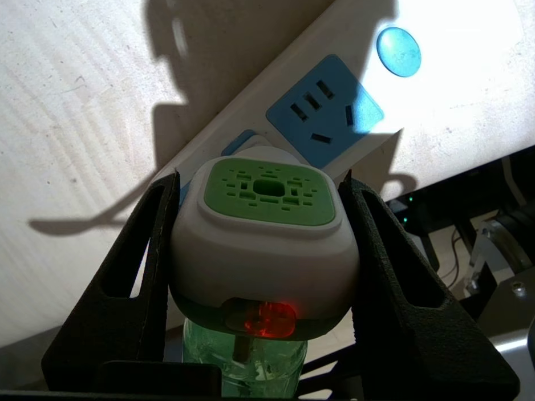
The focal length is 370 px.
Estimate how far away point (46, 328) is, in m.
0.277
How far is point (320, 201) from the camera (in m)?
0.088
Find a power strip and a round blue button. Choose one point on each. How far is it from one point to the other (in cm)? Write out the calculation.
Power strip: at (340, 88), depth: about 13.7 cm
Round blue button: at (398, 43), depth: about 12.9 cm
Gap across the image: about 2.2 cm
Depth gap = 13.7 - 12.9 = 0.8 cm
Straight-line distance = sqrt(gap across the image^2 + depth gap^2) = sqrt(2.2^2 + 0.8^2) = 2.3 cm
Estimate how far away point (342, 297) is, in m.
0.083
